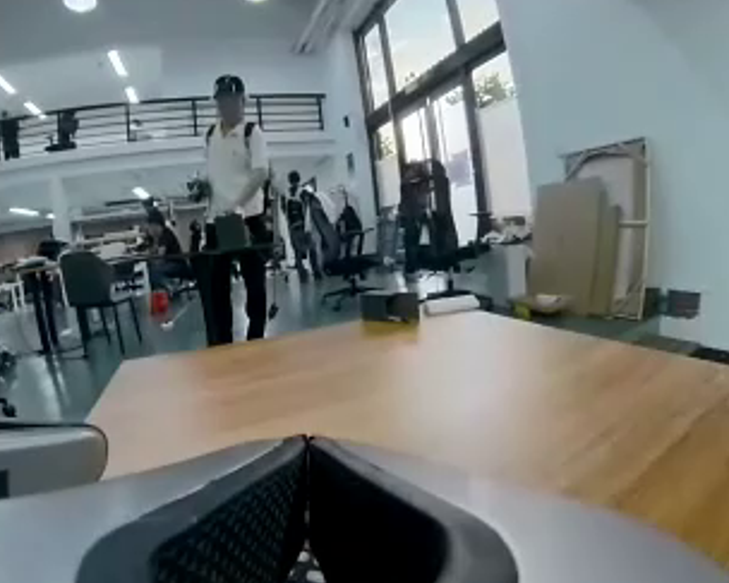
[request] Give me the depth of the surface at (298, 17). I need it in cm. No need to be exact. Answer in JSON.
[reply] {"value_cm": 542}
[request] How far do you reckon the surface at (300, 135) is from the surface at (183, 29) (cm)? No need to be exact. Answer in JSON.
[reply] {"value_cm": 276}
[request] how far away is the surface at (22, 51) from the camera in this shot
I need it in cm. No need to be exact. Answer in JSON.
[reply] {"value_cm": 352}
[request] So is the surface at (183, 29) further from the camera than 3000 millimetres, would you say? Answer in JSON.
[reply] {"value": true}
